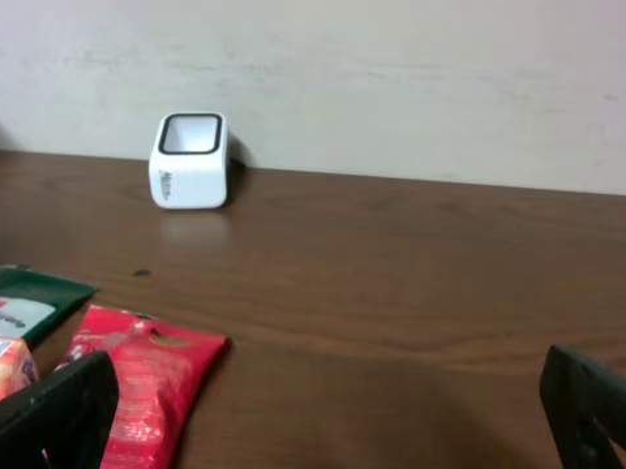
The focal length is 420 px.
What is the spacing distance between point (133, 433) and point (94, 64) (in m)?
0.541

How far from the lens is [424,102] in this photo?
54.7 centimetres

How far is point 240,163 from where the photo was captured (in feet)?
2.077

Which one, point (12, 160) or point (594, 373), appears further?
point (12, 160)

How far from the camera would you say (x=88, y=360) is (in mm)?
87

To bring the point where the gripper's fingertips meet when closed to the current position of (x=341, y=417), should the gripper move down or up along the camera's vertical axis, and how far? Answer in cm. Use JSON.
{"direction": "down", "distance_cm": 8.4}

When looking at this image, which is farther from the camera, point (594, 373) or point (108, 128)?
point (108, 128)

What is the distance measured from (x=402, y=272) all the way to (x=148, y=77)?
1.457 feet

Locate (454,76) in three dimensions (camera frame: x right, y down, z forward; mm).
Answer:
(178, -200, 526)

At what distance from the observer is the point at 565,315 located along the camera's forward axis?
35.6 centimetres

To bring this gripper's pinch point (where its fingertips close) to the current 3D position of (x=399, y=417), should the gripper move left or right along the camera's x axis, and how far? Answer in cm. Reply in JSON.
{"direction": "right", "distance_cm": 5.5}

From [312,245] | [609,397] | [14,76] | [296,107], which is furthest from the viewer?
[14,76]

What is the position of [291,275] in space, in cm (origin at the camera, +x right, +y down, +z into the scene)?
(-2.0, 3.9, 40.4)

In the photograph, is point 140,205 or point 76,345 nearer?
point 76,345

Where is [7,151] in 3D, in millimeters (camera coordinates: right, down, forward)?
(-488, -133, 680)

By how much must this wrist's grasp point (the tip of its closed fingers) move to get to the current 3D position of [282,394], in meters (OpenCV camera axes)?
(-0.023, 0.074, 0.194)

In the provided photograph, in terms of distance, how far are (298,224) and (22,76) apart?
18.84 inches

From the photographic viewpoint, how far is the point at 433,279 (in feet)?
1.315

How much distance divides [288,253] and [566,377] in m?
0.359

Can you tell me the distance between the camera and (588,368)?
8.0 centimetres

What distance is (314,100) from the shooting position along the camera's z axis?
0.569 m

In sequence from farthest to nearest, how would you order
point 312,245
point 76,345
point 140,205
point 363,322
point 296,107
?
point 296,107, point 140,205, point 312,245, point 363,322, point 76,345

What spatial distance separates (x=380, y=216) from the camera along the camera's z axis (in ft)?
1.657

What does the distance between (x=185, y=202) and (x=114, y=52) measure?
25.4 centimetres

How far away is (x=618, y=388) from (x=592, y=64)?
55.8cm

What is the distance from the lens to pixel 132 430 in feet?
0.763

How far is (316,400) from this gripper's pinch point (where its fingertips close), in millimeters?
204
